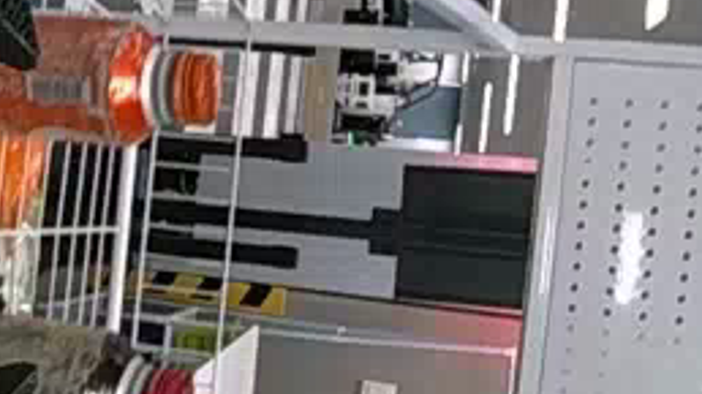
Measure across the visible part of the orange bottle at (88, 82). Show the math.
Physical size ≈ 5.5 cm
Endpoints: (82, 130), (96, 20)
Size in the image = sqrt((96 - 82)^2 + (130 - 20)^2) = 111 px
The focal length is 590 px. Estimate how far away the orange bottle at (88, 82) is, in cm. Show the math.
Depth = focal length * physical size / size in the image = 590 * 5.5 / 111 = 29.2 cm
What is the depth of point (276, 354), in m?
2.201
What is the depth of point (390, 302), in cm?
212.6
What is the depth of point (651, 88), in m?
0.440
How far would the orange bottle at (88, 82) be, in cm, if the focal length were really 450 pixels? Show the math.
Depth = focal length * physical size / size in the image = 450 * 5.5 / 111 = 22.3 cm
